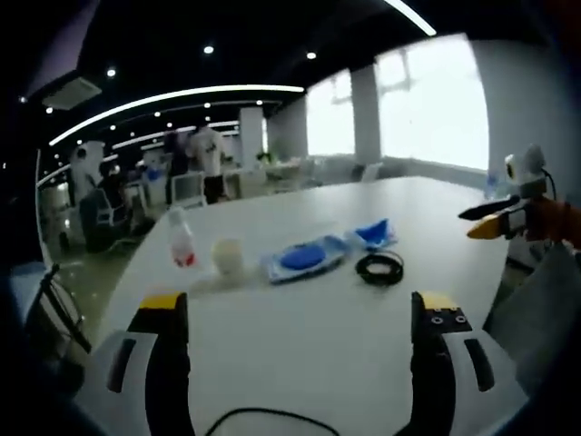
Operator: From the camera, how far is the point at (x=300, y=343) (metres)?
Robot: It's roughly 0.23 metres from the lens.
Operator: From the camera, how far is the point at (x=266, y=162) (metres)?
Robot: It's roughly 3.38 metres from the lens.
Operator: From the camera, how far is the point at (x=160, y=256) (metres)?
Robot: It's roughly 0.47 metres from the lens.
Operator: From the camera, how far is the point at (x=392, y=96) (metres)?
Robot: It's roughly 2.24 metres from the lens.
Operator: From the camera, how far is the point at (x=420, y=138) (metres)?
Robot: It's roughly 2.06 metres from the lens.
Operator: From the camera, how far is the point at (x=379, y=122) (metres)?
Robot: It's roughly 2.56 metres from the lens.
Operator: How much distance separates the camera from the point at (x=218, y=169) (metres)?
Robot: Depth: 2.46 metres.
